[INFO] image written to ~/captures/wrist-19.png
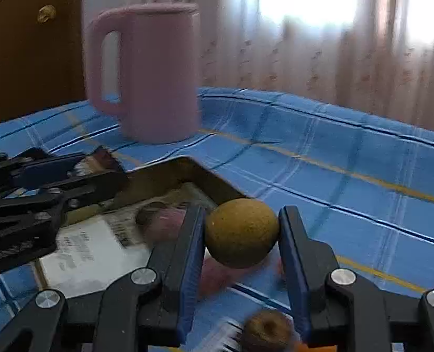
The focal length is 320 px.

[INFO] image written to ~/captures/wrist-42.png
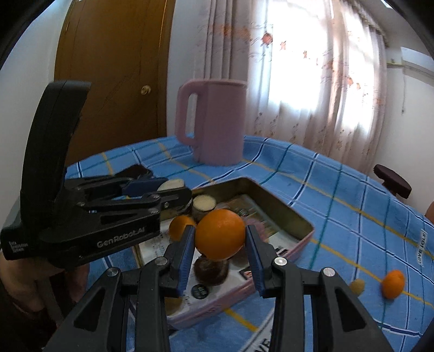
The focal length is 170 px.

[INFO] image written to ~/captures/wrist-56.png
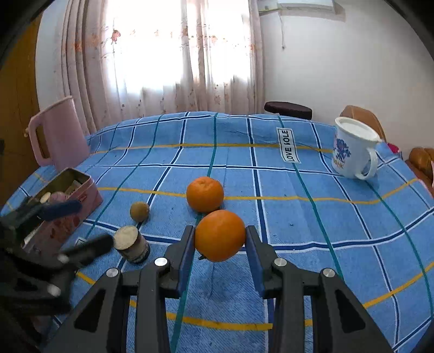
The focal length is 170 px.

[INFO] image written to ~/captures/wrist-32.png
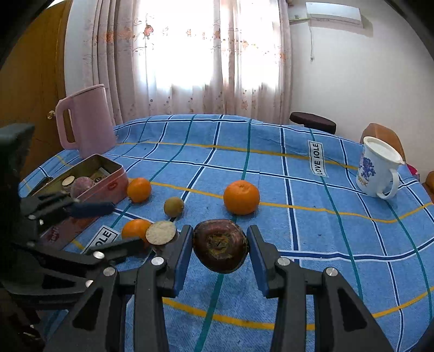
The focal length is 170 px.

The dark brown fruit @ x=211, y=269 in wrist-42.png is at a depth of one hundred fifty-one millimetres.
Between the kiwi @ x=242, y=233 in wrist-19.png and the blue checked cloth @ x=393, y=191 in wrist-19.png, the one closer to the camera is the kiwi.
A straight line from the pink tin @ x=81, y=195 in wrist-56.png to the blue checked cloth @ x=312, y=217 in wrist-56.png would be three hundred twenty-eight millimetres long.
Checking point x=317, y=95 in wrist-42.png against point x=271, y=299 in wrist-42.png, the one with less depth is point x=271, y=299 in wrist-42.png.
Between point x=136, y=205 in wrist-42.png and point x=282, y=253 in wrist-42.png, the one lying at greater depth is point x=282, y=253 in wrist-42.png.
